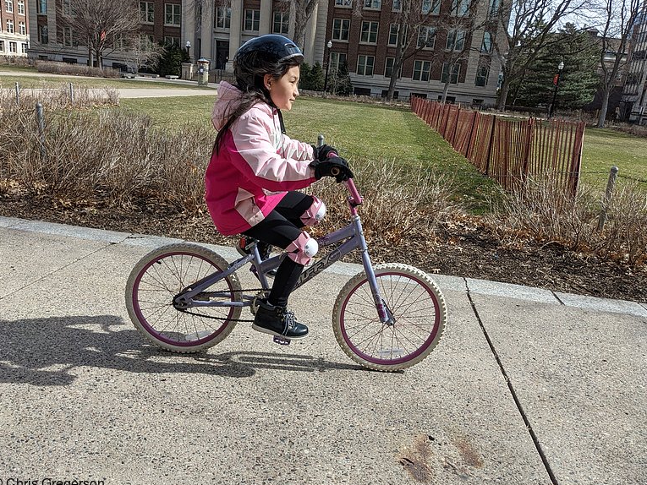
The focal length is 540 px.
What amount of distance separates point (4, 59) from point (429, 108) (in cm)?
4868

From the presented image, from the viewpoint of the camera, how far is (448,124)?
69.3 feet

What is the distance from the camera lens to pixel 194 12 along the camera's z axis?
6518cm

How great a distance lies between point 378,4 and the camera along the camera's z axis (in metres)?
63.5

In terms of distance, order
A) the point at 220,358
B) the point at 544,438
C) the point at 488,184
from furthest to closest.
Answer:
1. the point at 488,184
2. the point at 220,358
3. the point at 544,438

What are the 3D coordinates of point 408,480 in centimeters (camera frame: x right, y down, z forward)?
(39, 111, 250)

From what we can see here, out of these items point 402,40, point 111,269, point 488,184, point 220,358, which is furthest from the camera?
point 402,40

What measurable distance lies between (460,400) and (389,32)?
218 feet

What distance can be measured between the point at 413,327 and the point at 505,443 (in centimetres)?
104

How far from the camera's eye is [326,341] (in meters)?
3.80

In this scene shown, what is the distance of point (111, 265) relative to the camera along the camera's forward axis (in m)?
4.84

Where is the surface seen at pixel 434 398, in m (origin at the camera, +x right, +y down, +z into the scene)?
(0.66, 0.92, 3.19)

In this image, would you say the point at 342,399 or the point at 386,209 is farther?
the point at 386,209

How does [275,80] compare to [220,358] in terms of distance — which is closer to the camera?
[275,80]

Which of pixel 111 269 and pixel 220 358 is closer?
pixel 220 358

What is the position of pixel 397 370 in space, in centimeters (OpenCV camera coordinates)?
(48, 83, 350)

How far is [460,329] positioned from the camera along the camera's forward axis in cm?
412

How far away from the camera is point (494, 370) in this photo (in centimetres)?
356

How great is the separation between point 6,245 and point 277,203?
333 centimetres

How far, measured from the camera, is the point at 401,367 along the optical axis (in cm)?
348

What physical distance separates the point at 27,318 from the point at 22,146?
388cm

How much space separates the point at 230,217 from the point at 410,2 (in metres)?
55.0

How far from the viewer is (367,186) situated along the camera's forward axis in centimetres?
637
